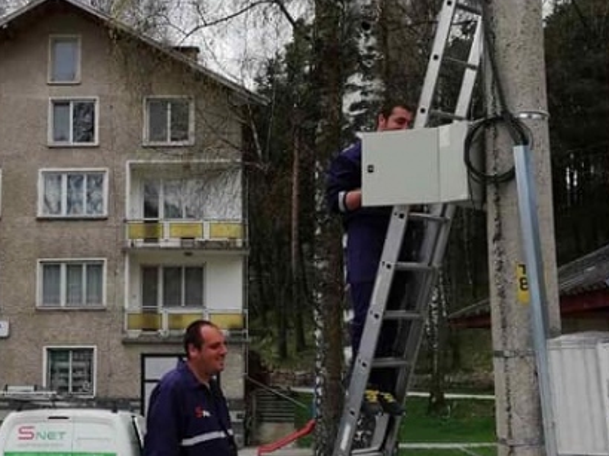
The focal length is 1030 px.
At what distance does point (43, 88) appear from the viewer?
114ft

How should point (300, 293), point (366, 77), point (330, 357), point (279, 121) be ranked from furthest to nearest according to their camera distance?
point (300, 293) → point (279, 121) → point (330, 357) → point (366, 77)

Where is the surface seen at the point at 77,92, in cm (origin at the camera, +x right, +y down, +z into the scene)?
(-774, -463, 3493)

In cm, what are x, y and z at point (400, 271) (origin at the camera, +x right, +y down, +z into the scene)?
(54, 25, 602)

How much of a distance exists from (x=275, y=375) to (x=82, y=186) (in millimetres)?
12831

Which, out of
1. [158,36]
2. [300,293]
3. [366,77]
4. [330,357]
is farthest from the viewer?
[300,293]

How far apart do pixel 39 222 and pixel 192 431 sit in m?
30.1

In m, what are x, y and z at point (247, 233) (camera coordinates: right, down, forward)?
(-1.97, 0.20, 35.32)

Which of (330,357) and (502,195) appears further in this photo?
(330,357)

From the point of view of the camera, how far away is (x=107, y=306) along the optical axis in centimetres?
3407

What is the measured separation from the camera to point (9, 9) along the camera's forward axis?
125ft

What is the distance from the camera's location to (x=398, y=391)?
19.9ft

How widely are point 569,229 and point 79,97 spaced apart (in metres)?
26.2

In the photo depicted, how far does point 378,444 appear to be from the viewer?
6.26 metres

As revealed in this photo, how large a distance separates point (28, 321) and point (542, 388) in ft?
101

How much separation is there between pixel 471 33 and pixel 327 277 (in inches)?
179

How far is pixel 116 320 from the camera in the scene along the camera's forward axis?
112 ft

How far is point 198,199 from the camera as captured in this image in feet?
109

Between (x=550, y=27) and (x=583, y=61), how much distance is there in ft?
24.2

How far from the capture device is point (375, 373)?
606 centimetres

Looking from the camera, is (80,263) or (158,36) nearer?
(158,36)

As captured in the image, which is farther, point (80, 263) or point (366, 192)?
point (80, 263)

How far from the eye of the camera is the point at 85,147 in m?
34.8
